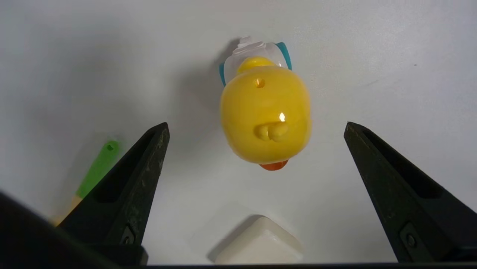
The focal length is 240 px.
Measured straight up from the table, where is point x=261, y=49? Approximately 34 millimetres.
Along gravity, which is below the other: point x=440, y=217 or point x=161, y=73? Point x=161, y=73.
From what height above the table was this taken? Approximately 222 millimetres.
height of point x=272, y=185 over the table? Approximately 0 millimetres.
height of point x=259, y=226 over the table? Approximately 17 millimetres.
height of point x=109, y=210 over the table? Approximately 166 millimetres.
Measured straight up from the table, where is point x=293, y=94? Approximately 114 millimetres.
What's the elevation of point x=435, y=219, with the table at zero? Approximately 163 millimetres.
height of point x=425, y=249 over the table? Approximately 163 millimetres.
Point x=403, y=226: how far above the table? Approximately 153 millimetres.
